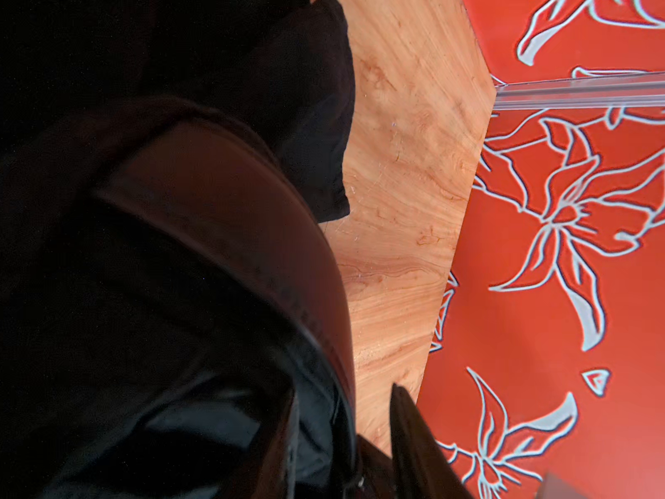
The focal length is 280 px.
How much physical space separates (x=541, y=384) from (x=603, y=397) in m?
0.084

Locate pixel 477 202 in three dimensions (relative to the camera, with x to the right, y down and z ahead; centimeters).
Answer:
(31.6, -9.6, 59.7)

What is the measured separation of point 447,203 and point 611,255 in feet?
0.956

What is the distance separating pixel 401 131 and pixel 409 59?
0.219 ft

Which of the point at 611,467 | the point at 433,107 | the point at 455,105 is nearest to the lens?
the point at 433,107

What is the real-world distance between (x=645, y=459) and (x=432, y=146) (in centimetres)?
55.5

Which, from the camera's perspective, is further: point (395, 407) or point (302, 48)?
point (302, 48)

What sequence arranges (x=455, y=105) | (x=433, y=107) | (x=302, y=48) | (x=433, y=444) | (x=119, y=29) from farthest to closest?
(x=455, y=105)
(x=433, y=107)
(x=302, y=48)
(x=119, y=29)
(x=433, y=444)

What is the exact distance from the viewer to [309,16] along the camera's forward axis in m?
0.163

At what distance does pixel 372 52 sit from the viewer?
0.802 ft

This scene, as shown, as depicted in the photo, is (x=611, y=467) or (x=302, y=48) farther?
(x=611, y=467)

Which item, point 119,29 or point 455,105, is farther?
point 455,105

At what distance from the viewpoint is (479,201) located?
596 mm

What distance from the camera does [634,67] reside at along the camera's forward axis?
1.374 feet

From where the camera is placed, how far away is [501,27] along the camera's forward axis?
405 millimetres

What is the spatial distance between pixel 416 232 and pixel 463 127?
18.7 cm

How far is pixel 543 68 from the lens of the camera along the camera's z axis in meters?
0.473

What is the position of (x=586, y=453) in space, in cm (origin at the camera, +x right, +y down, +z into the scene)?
(42.8, 32.1, 46.7)

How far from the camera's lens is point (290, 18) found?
15.9 centimetres

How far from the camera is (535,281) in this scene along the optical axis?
0.525 meters

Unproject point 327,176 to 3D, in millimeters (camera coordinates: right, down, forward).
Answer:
(-4, -53, 214)

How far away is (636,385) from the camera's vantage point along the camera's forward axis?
1.426 ft

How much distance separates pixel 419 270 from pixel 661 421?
0.419m
